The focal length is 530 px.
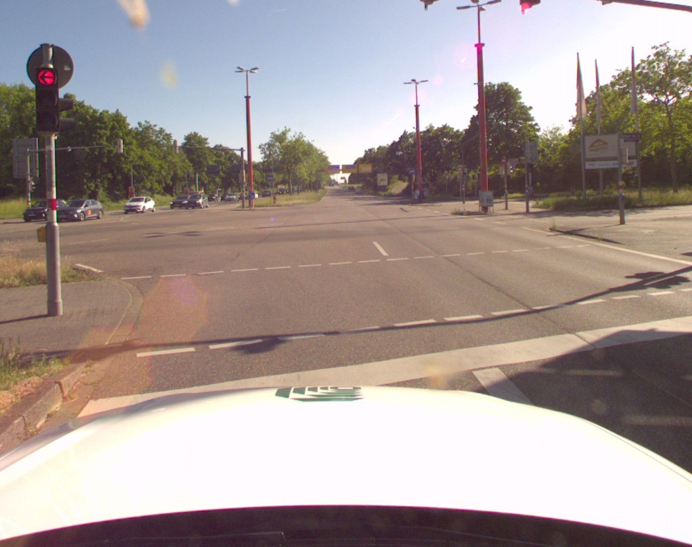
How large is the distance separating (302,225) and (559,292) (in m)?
16.1

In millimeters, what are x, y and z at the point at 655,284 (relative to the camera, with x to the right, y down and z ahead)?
(4823, 107, 8707)

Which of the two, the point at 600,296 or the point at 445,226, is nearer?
the point at 600,296

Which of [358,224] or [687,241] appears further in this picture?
[358,224]

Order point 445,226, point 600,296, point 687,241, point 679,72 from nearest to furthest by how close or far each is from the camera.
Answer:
point 600,296 < point 687,241 < point 445,226 < point 679,72

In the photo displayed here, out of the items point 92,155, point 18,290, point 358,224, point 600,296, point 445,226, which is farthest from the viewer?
point 92,155

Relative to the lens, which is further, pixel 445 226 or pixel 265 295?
pixel 445 226

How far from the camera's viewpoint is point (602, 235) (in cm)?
1572

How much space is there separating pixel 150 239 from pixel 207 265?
7.20 metres

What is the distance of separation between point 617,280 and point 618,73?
35.8 m

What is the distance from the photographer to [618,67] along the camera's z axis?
3802 cm

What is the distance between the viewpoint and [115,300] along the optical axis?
25.4 feet

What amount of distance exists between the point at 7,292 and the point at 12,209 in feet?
164

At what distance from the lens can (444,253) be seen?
1273 cm

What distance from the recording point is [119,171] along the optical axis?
70.2 meters

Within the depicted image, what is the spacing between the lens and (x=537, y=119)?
64.9 metres

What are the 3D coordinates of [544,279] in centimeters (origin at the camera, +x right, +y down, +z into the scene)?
(331, 4, 922)

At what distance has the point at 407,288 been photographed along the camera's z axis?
8492 mm

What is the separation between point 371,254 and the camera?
12.6 meters

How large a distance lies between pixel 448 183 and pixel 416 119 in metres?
25.9

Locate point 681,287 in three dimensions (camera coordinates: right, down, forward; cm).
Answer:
(499, 15, 834)

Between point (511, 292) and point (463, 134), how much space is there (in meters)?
66.9

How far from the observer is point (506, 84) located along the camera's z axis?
2566 inches
